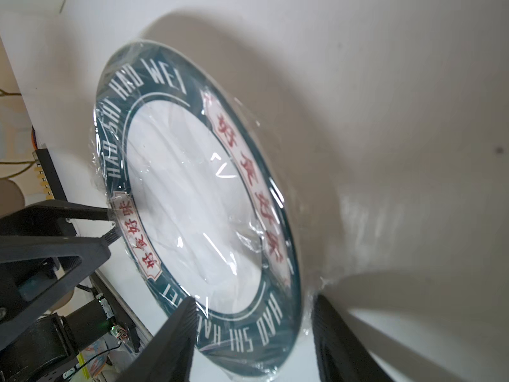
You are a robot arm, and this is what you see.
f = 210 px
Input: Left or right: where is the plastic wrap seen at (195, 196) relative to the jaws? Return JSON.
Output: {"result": "left"}
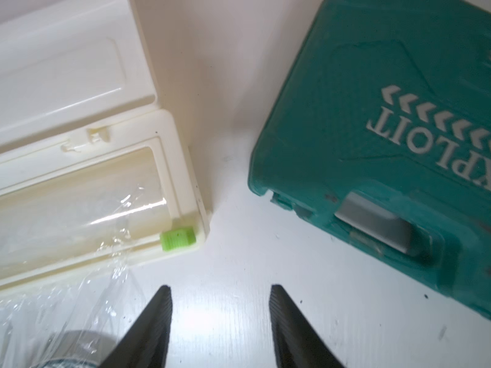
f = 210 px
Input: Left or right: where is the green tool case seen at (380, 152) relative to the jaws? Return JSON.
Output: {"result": "right"}
